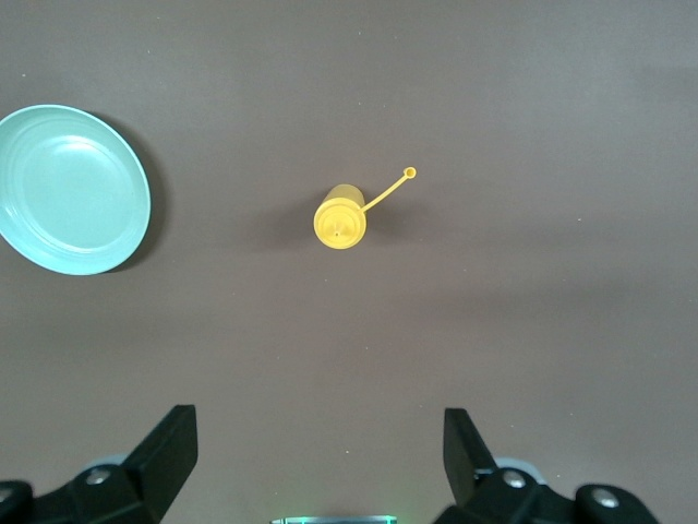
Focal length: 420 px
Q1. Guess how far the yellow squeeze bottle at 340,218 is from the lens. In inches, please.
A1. 14.6 inches

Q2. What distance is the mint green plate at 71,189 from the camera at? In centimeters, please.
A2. 50.7 centimeters

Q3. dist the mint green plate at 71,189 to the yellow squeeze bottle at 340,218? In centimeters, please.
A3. 36.1 centimeters

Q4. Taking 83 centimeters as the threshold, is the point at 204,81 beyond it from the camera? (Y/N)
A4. N

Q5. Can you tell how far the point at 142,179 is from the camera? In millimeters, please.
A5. 493 millimeters

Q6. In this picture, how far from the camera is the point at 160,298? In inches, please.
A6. 21.7 inches

